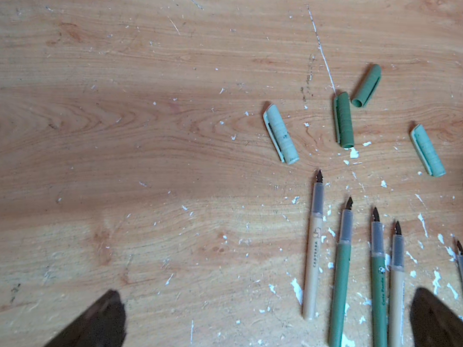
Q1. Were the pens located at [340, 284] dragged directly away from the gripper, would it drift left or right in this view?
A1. Right

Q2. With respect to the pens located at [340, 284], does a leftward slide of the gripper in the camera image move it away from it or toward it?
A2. Away from it

